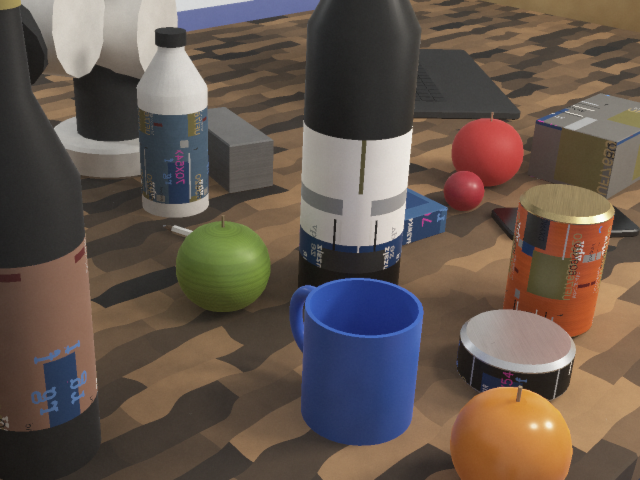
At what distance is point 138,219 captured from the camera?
0.904m

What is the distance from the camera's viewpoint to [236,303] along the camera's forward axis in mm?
722

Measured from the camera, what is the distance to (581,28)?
1.808 metres

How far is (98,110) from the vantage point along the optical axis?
0.988m

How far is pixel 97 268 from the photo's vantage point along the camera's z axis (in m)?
0.807

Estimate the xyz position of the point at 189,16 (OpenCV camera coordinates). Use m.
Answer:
(-0.879, -1.505, 6.039)

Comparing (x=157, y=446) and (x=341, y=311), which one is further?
(x=341, y=311)

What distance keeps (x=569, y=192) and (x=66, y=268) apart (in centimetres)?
41.3

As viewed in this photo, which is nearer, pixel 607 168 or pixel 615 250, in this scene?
pixel 615 250

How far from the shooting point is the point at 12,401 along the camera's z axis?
1.725 ft

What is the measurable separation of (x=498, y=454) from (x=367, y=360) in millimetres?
101

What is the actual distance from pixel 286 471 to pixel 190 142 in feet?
1.341

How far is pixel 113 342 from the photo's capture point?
0.700m

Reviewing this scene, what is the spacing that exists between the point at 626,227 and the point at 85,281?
1.955 feet

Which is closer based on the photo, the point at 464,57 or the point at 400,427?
the point at 400,427

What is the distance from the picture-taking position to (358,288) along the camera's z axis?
63.3 cm

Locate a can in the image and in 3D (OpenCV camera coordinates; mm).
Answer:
(515, 353), at (141, 82, 645)

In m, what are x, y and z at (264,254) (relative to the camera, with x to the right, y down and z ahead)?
(-0.045, 0.012, 0.731)
